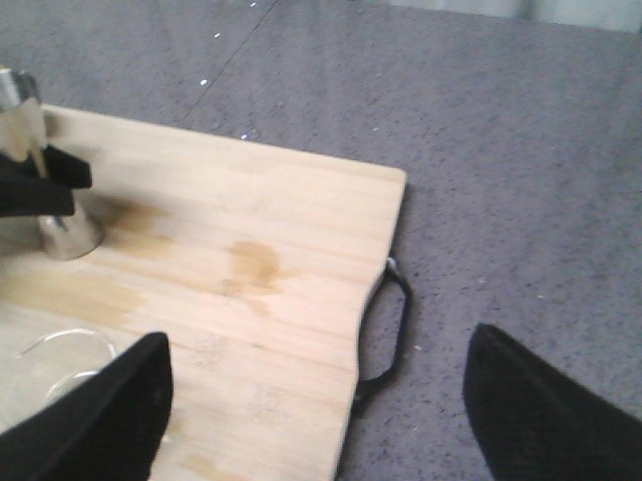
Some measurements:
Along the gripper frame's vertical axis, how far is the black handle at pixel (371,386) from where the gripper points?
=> 107 mm down
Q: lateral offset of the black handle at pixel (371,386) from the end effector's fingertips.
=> 27 mm right
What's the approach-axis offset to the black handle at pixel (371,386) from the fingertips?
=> 127 mm
